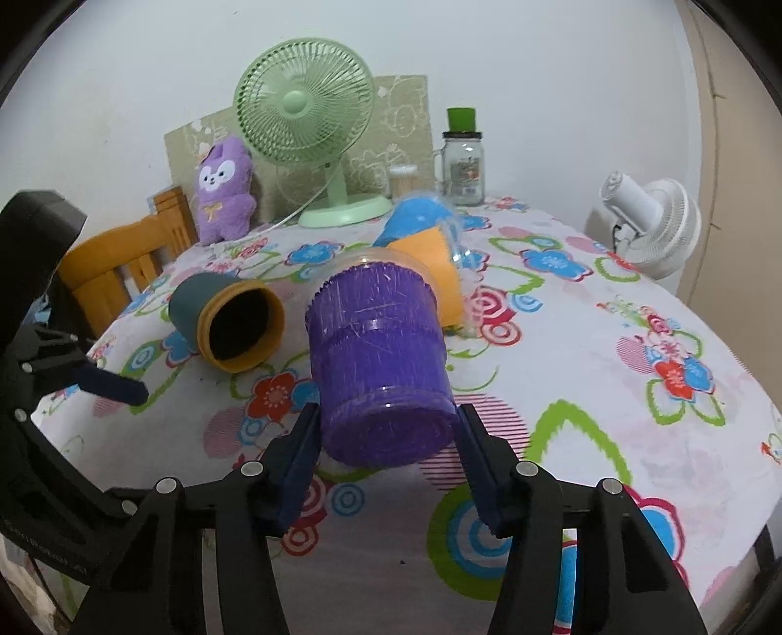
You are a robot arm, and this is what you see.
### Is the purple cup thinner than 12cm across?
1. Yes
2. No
1.

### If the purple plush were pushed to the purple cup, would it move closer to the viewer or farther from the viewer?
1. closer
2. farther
1.

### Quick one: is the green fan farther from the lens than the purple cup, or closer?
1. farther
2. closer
1.

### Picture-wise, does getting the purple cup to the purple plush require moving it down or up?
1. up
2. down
1.

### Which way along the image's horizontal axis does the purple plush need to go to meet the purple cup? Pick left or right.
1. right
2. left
1.

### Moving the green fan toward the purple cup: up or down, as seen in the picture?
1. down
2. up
1.

